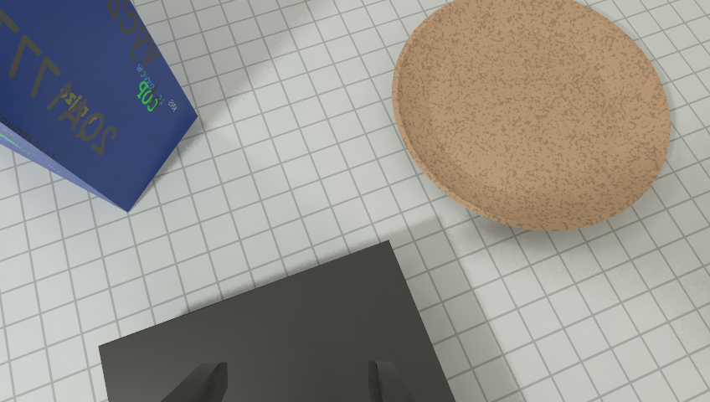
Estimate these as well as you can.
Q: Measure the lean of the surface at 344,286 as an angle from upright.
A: ~90°.
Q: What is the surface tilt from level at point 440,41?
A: ~26°.
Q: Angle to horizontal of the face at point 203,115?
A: ~0°.
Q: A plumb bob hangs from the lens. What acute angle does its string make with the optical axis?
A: ~20°.
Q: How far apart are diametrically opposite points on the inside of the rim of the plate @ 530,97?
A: ~6 inches.
